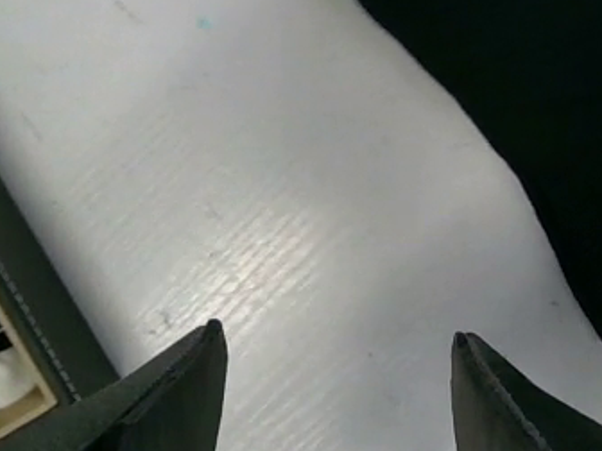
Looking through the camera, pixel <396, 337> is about 0.29 m away.
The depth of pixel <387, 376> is 0.29 m.
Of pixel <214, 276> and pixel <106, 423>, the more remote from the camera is pixel <214, 276>.
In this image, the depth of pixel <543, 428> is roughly 0.09 m.
